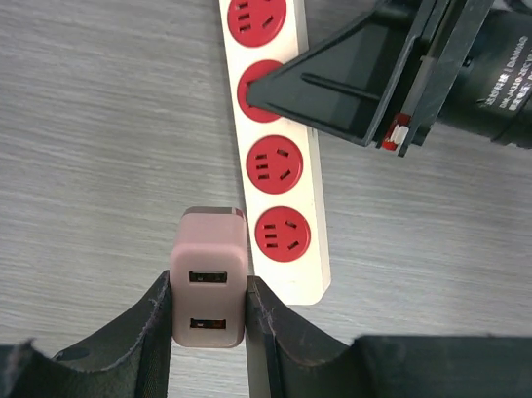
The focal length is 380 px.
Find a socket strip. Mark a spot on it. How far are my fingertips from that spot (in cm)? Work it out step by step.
Where the fingertips would meet: pixel (212, 282), depth: about 14.9 cm
Socket strip: pixel (299, 281), depth: about 25.5 cm
Ahead = object depth - fingertip depth = 25.5 - 14.9 = 10.6 cm
Right of the fingertips: about 5.6 cm
Down from the fingertips: about 1.2 cm
Total distance = sqrt(ahead^2 + right^2 + down^2) = sqrt(10.6^2 + 5.6^2 + 1.2^2) = 12.0 cm
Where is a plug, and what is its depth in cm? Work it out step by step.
Location: (208, 274)
Opposite edges: (170, 277), (247, 277)
Size in the image = 247 - 170 = 77 px
Real size: about 2.6 cm
Depth = focal length * real size / size in the image = 380 * 2.6 / 77 = 12.8 cm
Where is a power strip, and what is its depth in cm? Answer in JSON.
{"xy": [264, 31], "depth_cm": 22.2}
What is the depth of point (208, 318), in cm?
12.9
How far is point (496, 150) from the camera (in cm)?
28.3
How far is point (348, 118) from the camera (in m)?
0.201
